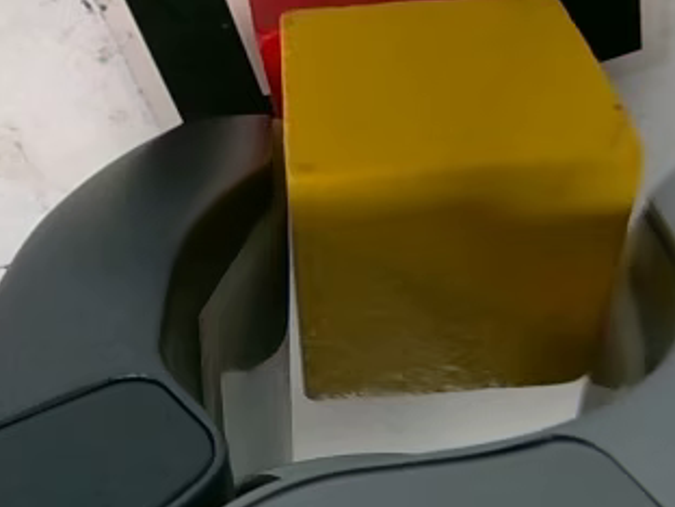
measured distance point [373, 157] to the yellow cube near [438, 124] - 9 millimetres.
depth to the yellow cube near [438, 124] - 95 millimetres.
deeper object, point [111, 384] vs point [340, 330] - Point [340, 330].
